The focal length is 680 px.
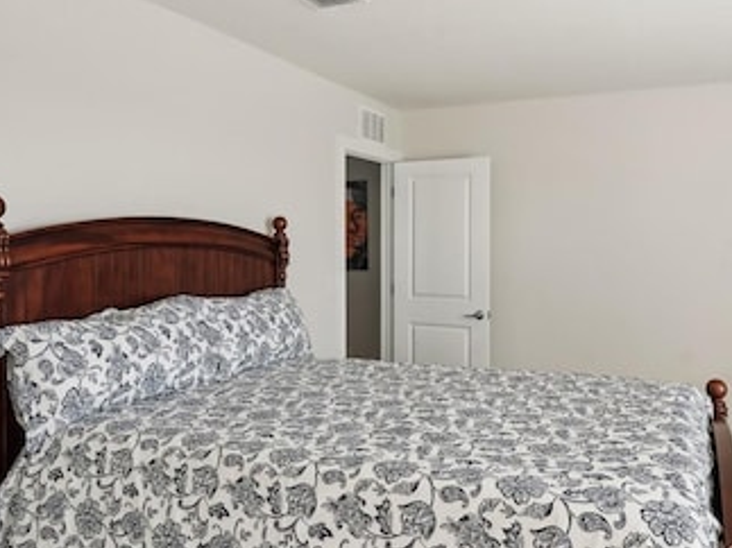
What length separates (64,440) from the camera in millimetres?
2094

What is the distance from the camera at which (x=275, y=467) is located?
5.95ft

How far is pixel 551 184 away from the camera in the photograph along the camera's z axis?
4.60 metres

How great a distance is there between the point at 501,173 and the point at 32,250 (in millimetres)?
3270

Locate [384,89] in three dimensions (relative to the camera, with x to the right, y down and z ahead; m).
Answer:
(0.13, -1.20, 4.36)

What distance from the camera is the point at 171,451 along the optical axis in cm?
195

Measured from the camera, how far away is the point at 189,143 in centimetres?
313

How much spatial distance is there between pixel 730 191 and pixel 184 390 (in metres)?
3.43

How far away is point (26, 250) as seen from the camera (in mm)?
2310

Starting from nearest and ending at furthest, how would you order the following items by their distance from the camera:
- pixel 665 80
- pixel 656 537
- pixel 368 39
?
1. pixel 656 537
2. pixel 368 39
3. pixel 665 80

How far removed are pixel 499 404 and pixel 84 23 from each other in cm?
210

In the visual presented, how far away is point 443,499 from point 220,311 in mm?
1537

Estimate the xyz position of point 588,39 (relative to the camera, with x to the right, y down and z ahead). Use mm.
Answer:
(1092, -1149, 3232)

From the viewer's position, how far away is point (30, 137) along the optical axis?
244 cm

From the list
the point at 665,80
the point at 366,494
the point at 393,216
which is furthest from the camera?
the point at 393,216

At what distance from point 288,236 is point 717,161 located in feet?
8.77

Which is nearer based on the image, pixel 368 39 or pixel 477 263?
pixel 368 39

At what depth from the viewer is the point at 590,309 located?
452cm

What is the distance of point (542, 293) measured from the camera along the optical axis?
4.68 metres

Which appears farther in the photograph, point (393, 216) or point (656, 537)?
point (393, 216)

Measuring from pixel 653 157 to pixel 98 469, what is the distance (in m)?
3.70

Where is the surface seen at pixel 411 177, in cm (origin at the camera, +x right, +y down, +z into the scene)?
(34, -70, 488)
